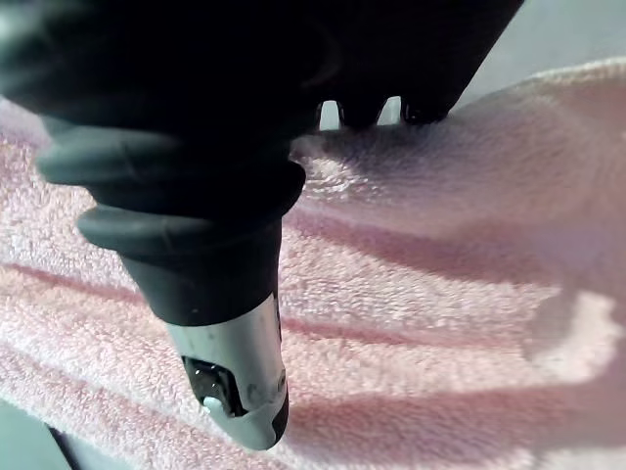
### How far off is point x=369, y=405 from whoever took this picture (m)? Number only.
0.111

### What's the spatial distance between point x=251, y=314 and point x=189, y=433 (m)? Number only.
0.089

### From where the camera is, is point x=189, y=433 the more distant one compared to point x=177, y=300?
Yes.

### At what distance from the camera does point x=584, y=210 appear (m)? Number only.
0.110

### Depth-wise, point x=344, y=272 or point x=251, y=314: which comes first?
point x=251, y=314

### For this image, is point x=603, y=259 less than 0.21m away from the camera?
Yes.

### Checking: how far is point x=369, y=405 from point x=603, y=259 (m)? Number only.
0.105

